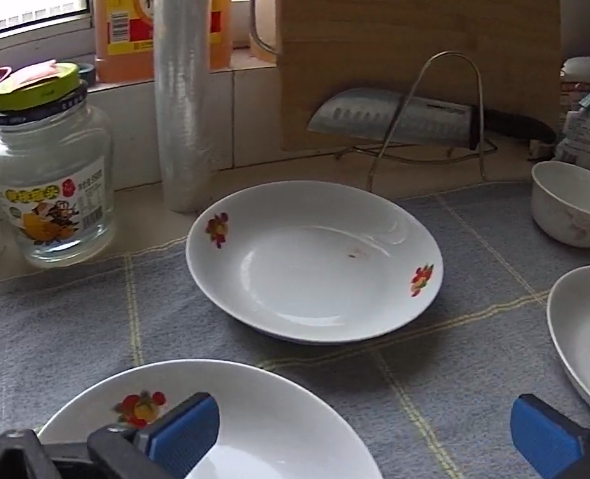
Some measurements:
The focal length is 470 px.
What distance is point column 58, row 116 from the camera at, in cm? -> 30.4 centimetres
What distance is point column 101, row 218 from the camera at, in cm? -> 36.5 centimetres
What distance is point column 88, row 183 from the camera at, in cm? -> 33.4 centimetres
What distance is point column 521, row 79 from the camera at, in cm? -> 46.6 centimetres
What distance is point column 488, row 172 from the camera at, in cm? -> 51.5 centimetres
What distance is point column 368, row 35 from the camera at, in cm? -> 39.4 centimetres
